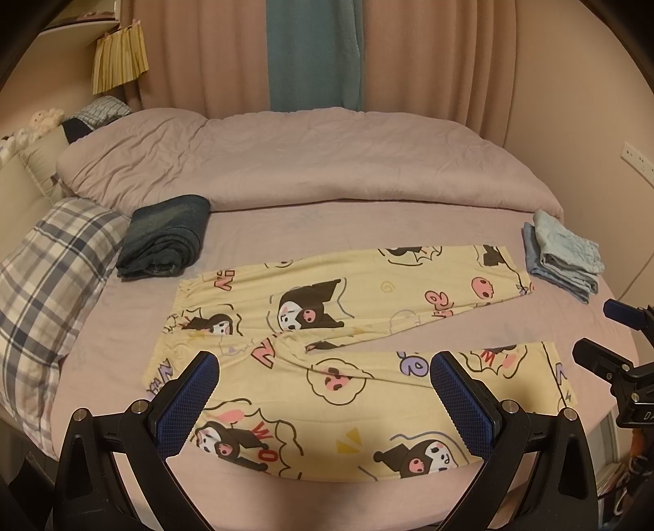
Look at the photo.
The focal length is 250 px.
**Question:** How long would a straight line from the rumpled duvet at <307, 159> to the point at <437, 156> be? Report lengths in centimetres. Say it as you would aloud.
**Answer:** forty-one centimetres

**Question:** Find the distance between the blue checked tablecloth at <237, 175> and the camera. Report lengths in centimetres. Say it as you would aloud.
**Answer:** not in view

